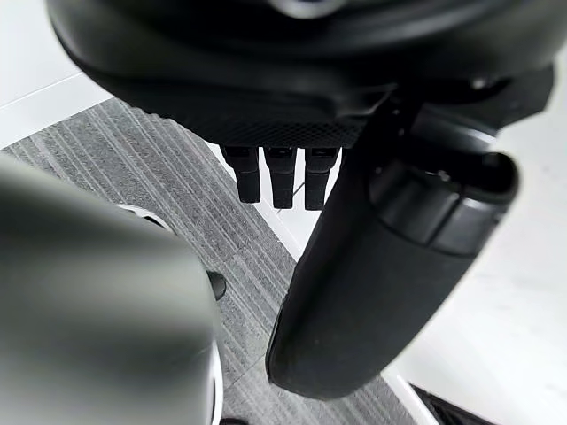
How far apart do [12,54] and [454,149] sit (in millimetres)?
602

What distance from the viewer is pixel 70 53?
0.166 feet

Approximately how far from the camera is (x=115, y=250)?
0.122m

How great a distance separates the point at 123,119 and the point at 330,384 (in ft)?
2.259

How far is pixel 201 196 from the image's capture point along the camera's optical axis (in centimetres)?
58.7

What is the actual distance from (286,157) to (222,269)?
493 millimetres

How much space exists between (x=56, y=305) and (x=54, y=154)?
0.644m

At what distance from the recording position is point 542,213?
0.155m

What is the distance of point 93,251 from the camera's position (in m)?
0.089

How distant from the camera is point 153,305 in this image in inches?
3.47

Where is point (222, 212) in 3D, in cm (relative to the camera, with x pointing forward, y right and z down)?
(59.4, -16.8, -3.0)

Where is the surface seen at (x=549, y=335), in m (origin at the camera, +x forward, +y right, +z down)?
(0.201, 0.193, 0.083)

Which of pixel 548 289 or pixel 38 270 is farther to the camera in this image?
pixel 548 289

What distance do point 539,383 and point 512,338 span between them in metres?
0.056

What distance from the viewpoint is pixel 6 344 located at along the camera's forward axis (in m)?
0.051

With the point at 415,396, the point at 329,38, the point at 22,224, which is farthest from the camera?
the point at 415,396

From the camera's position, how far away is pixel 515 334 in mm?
228

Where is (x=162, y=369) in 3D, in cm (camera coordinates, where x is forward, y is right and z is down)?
(8.0, -4.1, 4.4)

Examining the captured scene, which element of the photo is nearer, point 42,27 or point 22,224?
point 22,224

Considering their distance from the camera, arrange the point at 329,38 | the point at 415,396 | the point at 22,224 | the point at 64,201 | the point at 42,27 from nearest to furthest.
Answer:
the point at 329,38, the point at 22,224, the point at 64,201, the point at 42,27, the point at 415,396

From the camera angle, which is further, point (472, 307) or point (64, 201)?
point (472, 307)

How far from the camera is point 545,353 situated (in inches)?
8.44
